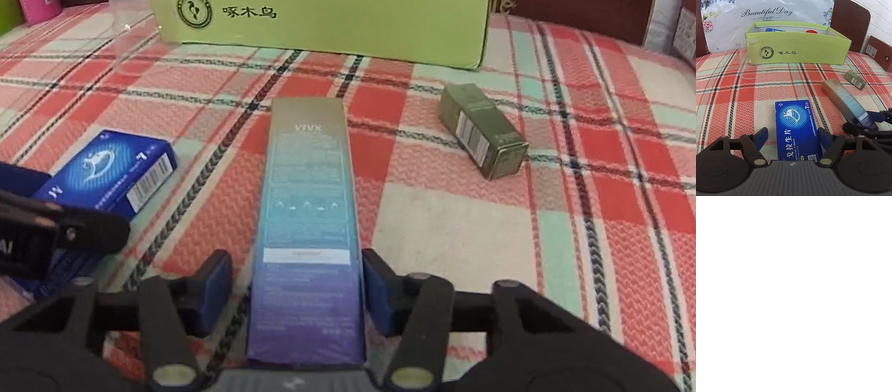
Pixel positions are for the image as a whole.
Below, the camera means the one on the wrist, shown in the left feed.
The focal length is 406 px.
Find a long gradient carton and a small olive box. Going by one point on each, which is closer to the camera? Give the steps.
Long gradient carton: pixel (308, 222), depth ≈ 14.0 cm
Small olive box: pixel (482, 134), depth ≈ 19.3 cm
Comparison: 14.0 < 19.3
Closer to the camera: long gradient carton
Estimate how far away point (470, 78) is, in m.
0.265
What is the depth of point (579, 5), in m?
0.325
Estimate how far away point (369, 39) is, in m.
0.283
